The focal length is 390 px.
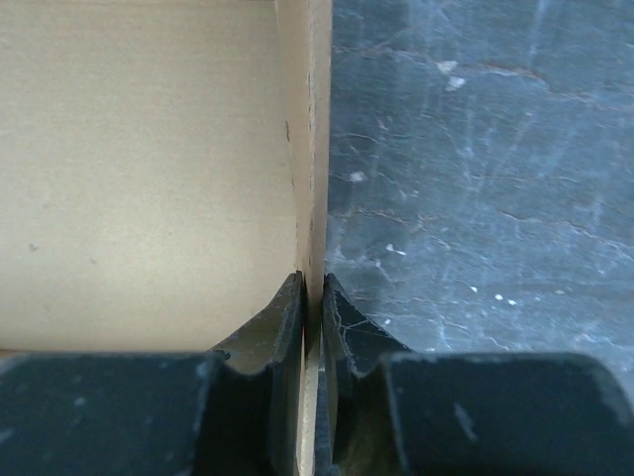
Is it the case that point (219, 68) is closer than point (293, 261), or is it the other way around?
point (219, 68)

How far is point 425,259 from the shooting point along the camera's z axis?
7.12 inches

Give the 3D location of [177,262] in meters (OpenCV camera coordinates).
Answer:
(-0.067, 0.011, 0.186)

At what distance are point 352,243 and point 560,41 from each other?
4.34 inches

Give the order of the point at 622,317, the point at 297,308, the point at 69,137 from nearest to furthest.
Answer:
the point at 297,308, the point at 69,137, the point at 622,317

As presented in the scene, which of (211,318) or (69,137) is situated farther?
(211,318)

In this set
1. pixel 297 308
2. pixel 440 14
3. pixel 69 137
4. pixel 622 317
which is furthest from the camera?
pixel 622 317

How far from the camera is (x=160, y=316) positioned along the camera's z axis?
202mm

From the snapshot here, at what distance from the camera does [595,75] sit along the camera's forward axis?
142 millimetres

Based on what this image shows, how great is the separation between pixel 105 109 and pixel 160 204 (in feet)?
0.144

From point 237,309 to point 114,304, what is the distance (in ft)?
0.213

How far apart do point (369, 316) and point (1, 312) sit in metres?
0.198

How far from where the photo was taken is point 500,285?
185 millimetres

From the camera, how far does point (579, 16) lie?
0.134 meters

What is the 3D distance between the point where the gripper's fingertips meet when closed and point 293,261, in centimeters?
3.5

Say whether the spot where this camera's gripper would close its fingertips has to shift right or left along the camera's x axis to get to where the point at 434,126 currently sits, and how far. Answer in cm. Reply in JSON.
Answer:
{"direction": "right", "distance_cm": 4.9}

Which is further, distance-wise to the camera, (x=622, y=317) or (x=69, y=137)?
(x=622, y=317)

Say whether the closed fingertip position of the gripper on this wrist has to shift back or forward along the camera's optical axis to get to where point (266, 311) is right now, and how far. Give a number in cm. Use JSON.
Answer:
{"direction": "back", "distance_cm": 4.6}

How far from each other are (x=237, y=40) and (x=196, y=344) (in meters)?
0.151

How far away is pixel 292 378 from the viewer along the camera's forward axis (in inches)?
3.49

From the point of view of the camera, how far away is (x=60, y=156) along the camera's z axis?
16.6cm

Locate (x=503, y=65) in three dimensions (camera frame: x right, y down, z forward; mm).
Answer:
(69, -64, 142)

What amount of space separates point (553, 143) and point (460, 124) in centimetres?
3.9

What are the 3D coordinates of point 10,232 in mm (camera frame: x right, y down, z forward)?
(-148, -3, 185)

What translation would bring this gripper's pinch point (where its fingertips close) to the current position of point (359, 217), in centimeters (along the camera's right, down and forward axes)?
(2.1, -2.6, 2.4)

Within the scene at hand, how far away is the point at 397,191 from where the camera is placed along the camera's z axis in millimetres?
167

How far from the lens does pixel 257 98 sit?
0.150 meters
